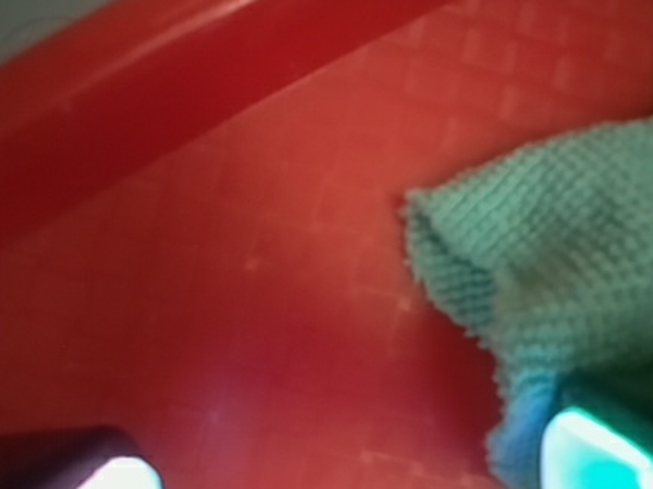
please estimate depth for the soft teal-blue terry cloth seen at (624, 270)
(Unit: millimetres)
About 62 mm.
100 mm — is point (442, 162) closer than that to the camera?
yes
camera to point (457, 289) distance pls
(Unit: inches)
The camera is 3 in from point (457, 289).
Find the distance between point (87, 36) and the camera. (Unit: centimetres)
The depth is 7 cm.
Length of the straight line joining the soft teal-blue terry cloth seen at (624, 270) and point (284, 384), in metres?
Roughly 0.05 m in a straight line.
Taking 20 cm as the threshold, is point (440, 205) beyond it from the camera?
no
